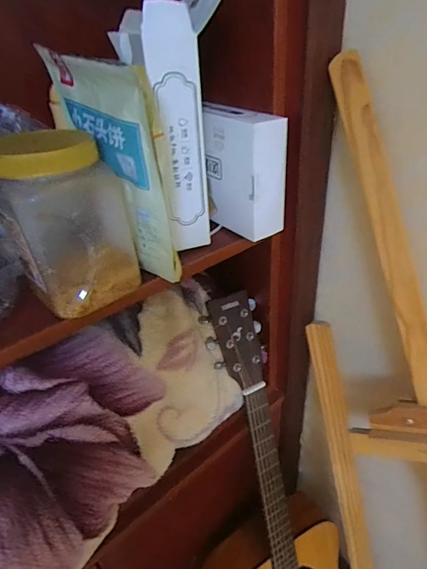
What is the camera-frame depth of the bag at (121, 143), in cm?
39.0
